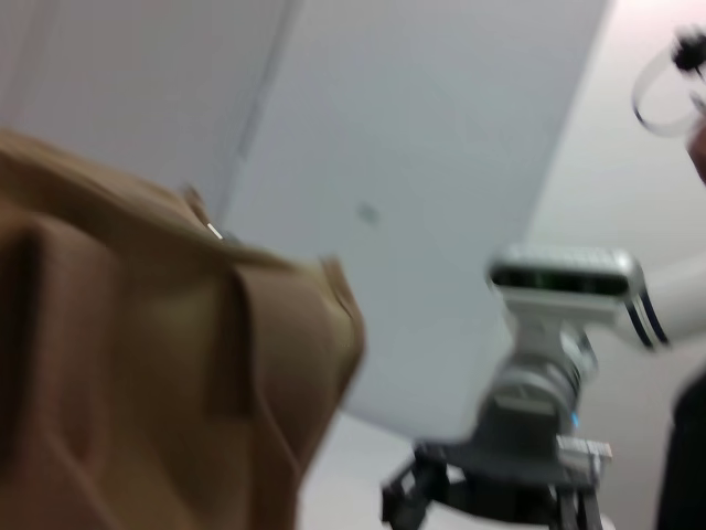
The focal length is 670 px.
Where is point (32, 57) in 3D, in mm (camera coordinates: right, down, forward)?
(-219, -147, 474)

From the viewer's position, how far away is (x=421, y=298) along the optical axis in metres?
0.886

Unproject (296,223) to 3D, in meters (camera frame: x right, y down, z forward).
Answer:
(-0.066, -0.059, 0.895)

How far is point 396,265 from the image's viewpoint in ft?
2.919

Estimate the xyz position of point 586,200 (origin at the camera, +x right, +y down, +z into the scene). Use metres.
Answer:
(0.523, -0.147, 1.472)

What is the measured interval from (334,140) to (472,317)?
293 mm

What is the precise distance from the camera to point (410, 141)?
2.860 feet

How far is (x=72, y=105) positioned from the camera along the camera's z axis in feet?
1.701

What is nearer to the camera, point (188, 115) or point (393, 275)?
point (188, 115)

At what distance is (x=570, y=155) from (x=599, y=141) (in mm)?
63

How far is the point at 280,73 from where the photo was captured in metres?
0.866

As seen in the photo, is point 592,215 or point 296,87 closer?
point 296,87

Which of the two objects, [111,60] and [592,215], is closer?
[111,60]

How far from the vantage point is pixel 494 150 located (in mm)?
861

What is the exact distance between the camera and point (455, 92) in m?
0.857

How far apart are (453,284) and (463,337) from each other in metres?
0.070

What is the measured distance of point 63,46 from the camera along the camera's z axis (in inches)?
19.46

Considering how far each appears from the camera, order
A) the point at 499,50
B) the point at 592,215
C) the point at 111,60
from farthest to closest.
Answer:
the point at 592,215
the point at 499,50
the point at 111,60

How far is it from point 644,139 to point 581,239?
0.798ft

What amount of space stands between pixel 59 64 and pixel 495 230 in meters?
0.559

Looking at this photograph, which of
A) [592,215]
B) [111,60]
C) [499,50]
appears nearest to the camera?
[111,60]

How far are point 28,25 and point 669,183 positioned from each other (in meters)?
1.370

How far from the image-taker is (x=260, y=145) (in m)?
0.876
